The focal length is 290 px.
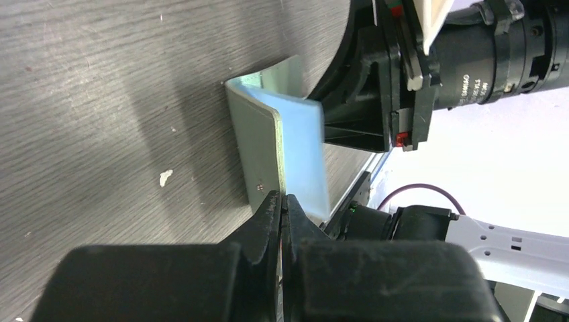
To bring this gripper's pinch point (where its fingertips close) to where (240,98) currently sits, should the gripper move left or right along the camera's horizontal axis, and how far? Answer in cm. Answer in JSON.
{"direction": "left", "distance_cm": 2.2}

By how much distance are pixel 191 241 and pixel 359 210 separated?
297 mm

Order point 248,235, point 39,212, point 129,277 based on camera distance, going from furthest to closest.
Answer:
point 39,212 > point 248,235 > point 129,277

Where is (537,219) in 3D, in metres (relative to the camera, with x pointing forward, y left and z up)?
(0.589, -0.519, -0.117)

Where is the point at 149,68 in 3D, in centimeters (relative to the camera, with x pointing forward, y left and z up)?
(14.0, 6.6, 4.6)

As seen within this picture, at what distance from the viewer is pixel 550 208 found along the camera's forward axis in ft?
1.858

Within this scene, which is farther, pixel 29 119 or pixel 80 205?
pixel 80 205

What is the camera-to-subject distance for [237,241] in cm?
8.4

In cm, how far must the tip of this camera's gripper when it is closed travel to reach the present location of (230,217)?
8.3

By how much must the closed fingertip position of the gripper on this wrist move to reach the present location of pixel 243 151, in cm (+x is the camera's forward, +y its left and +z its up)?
(4.1, 2.4, 2.5)

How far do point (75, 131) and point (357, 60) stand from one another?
0.140 meters

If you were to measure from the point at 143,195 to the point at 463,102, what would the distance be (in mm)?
190

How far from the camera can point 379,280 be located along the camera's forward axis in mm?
31

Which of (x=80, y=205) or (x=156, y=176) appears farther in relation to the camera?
(x=156, y=176)

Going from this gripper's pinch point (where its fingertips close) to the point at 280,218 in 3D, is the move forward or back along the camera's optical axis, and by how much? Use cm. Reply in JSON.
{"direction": "back", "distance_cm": 4.2}

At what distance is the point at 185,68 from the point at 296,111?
0.069 metres

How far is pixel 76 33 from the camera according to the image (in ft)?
0.369

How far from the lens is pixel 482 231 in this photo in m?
0.330

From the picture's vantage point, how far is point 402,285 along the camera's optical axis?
0.101ft

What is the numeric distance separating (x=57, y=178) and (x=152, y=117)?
0.162 feet

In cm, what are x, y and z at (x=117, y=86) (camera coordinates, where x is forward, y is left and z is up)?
(13.0, 7.5, 3.5)

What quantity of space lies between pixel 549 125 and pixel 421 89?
52.6 cm

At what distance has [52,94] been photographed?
110mm

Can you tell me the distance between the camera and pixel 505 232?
32.0cm

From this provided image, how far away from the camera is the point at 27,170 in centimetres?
10.9

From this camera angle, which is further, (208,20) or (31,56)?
(208,20)

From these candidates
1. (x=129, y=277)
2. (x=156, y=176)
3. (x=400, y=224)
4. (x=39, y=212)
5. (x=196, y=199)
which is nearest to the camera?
(x=129, y=277)
